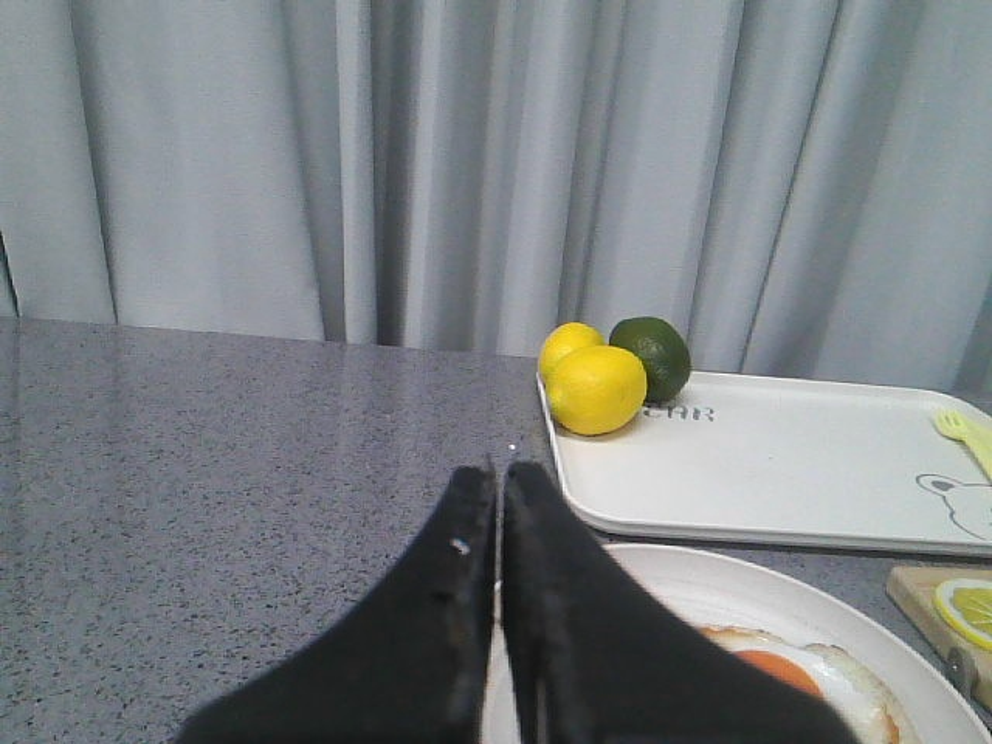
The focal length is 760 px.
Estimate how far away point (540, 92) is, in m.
0.673
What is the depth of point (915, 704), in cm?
30.1
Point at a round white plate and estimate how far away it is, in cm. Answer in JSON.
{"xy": [707, 588], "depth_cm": 36.8}
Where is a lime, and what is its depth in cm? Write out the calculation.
Pixel: (653, 340)
Endpoints: (631, 318), (678, 391)
Apparent size = √((678 − 631)² + (391 − 318)²) = 87 px
Physical size ≈ 7.2 cm
Distance from the camera = focal length × physical size / apparent size = 760 × 7.2 / 87 = 62.9 cm
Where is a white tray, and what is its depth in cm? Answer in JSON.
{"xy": [752, 458], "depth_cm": 54.7}
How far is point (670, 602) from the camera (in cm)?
36.5
